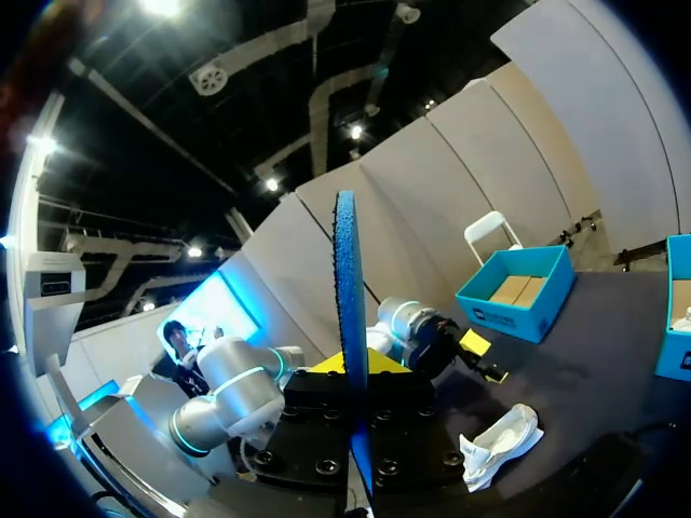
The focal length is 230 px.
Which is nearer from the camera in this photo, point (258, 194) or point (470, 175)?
point (470, 175)

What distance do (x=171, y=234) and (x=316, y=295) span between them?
4.832m

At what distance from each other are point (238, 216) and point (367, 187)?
4.566 m

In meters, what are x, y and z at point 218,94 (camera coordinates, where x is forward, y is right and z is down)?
(2.303, -2.266, -2.732)

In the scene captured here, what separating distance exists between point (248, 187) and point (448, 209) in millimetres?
5092

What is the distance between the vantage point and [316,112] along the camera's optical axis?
4.237 m

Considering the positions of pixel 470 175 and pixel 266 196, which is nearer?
pixel 470 175

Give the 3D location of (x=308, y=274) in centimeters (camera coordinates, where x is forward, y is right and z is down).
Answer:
(182.4, -42.8, 7.5)

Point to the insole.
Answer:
(348, 303)

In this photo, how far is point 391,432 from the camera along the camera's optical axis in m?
0.061

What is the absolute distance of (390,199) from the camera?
2.029m

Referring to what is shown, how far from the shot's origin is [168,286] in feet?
14.846

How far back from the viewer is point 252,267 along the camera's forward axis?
1944mm

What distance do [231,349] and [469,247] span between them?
83.80 inches

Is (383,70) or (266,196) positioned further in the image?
(266,196)

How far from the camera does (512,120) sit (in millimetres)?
1502

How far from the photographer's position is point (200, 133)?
2.722 m

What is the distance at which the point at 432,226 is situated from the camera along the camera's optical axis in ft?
6.656
